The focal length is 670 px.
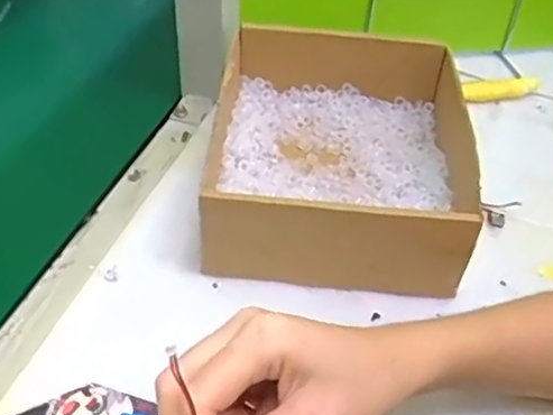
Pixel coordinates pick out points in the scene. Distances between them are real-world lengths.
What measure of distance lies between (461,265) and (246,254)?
0.133 meters

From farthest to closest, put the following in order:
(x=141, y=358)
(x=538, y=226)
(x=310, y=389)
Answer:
(x=538, y=226), (x=141, y=358), (x=310, y=389)

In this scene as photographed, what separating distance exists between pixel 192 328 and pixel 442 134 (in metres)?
0.238

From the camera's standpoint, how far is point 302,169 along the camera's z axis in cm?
51.4

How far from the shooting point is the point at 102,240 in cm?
46.9

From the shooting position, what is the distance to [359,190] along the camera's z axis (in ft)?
1.618

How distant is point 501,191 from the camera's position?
1.642 ft

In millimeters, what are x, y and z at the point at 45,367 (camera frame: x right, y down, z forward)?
(-135, 93, 393)

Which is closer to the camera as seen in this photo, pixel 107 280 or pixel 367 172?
pixel 107 280

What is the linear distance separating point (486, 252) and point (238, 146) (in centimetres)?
19.5

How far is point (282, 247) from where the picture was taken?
16.34 inches

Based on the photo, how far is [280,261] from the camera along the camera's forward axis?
1.391ft

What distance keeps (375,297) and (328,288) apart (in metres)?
0.031

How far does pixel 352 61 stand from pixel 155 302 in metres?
0.254

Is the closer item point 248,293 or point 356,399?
point 356,399

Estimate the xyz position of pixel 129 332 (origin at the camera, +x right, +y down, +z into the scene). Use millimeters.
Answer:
(-90, 77, 412)

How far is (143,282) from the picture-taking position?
43.0 cm

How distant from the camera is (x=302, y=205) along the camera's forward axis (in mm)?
387

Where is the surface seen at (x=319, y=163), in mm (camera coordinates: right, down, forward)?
(33, -34, 518)

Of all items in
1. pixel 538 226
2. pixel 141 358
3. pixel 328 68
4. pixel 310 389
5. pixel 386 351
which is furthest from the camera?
pixel 328 68

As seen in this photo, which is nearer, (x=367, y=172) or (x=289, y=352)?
(x=289, y=352)

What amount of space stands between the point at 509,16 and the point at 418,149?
22.1 cm

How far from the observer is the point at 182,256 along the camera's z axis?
44.8 cm
